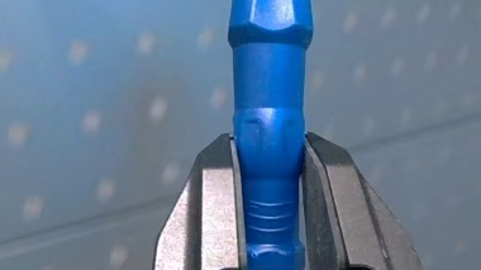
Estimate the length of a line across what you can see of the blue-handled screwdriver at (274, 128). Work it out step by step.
Real size ~ 2.5 cm
Opposite edges: (234, 128), (304, 128)
Apparent size = 304 - 234 = 70 px
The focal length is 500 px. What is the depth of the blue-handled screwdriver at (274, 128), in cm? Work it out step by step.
Distance from the camera = focal length * real size / apparent size = 500 * 2.5 / 70 = 17.9 cm
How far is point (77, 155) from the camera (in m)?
0.182
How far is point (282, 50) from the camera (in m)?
0.172
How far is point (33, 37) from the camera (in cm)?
17.9
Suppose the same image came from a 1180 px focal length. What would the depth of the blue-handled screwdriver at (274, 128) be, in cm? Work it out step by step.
Distance from the camera = focal length * real size / apparent size = 1180 * 2.5 / 70 = 42.1 cm
